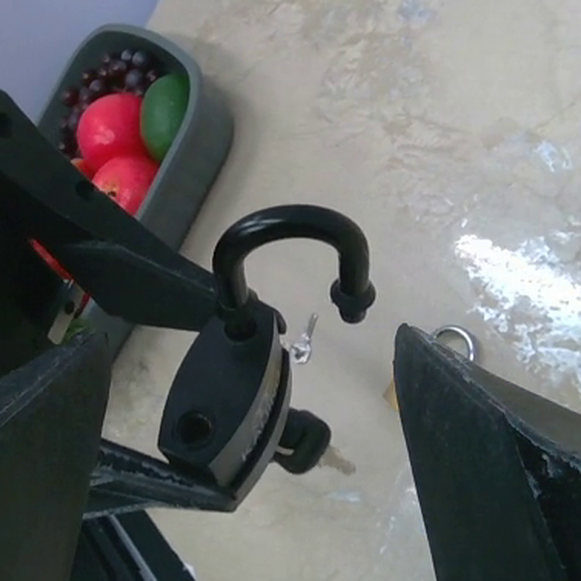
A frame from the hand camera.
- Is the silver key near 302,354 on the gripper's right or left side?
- Right, as far as I can tell.
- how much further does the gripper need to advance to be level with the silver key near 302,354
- 131 millimeters ahead.
